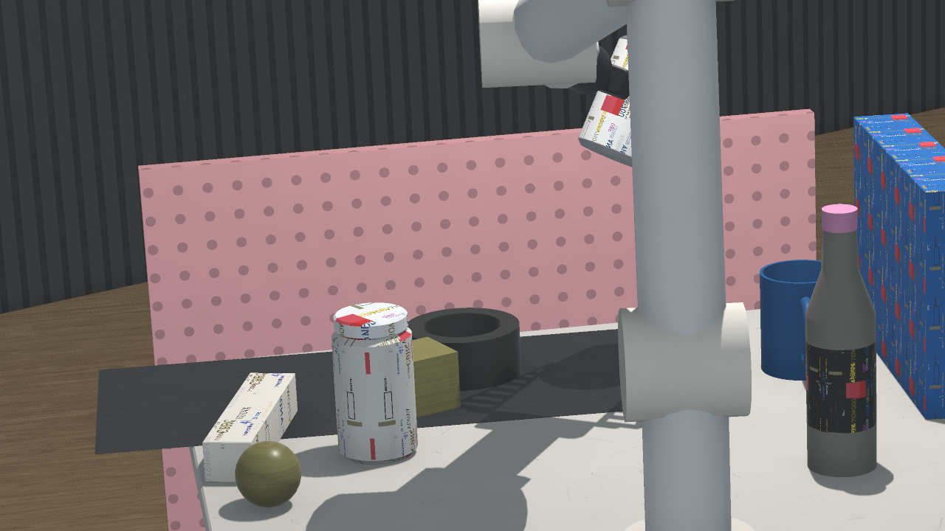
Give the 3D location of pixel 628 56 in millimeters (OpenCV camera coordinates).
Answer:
(118, -158, 2141)

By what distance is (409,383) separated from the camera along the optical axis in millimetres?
2503

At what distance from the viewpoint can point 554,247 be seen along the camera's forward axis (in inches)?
125.95

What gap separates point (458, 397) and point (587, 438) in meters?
0.153

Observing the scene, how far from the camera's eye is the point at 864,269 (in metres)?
2.768

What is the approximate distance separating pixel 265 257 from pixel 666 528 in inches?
41.40

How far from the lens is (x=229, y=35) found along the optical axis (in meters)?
6.076

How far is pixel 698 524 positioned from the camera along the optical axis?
218.4cm

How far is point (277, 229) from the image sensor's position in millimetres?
3141

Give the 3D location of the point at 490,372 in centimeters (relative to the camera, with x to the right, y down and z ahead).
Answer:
(1.7, 10.2, 269.4)

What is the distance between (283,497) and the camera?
240.4 centimetres

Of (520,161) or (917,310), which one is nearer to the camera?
(917,310)

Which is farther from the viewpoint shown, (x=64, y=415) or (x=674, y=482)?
(x=64, y=415)

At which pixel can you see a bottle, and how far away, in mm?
(841,356), 2397 mm

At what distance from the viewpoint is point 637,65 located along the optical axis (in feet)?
6.967

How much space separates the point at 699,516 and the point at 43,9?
12.660 ft

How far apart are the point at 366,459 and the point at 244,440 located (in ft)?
0.367

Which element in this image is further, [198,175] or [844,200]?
[844,200]

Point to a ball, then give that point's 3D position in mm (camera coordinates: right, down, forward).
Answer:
(268, 473), at (-172, 176, 2392)
